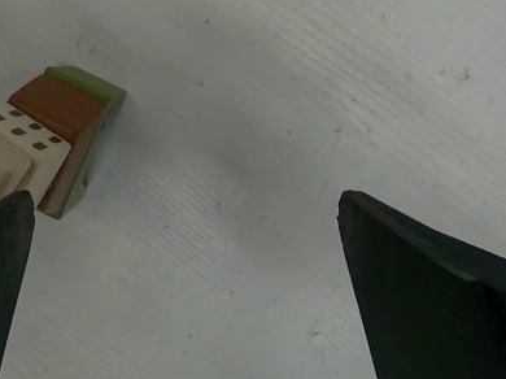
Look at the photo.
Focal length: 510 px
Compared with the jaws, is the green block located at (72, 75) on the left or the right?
Left.
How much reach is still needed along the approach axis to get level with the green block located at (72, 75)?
7.3cm.
